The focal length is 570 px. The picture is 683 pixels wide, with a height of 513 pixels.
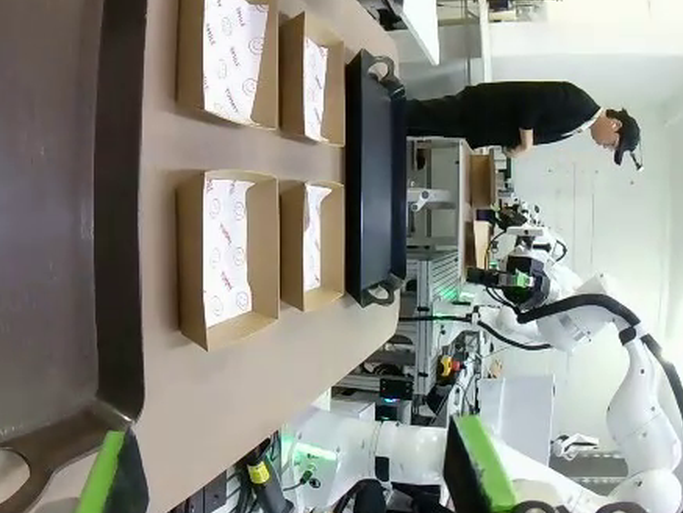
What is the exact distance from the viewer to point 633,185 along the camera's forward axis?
3957mm

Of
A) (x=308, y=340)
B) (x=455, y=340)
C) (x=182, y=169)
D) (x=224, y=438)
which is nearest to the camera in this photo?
(x=182, y=169)

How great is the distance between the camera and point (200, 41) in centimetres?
42.0

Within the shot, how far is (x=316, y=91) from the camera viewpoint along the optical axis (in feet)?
2.314

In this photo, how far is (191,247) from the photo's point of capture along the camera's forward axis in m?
0.442

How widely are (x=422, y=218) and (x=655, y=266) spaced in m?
2.275

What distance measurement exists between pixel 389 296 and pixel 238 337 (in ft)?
1.635

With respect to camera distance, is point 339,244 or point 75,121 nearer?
point 75,121

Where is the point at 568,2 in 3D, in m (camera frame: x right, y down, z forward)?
(1.649, -1.808, 3.577)

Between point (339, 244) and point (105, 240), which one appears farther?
point (339, 244)

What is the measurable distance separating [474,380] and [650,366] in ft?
6.661

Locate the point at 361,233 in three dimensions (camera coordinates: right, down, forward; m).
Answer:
(0.030, -0.033, 0.825)

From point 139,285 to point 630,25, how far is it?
4.067m

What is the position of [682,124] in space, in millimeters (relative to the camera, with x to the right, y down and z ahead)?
(2600, -986, 3698)

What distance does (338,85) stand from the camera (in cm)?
74.6

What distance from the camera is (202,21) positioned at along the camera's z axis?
1.372 feet

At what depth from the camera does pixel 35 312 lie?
0.304 meters

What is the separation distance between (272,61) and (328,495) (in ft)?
2.668

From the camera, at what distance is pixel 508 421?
2540 mm

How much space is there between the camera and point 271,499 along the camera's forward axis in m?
0.869

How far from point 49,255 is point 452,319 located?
7.560 ft

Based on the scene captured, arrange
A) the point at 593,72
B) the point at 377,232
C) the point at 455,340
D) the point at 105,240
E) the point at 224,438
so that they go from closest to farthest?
the point at 105,240 → the point at 224,438 → the point at 377,232 → the point at 455,340 → the point at 593,72

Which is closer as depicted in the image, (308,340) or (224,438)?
(224,438)
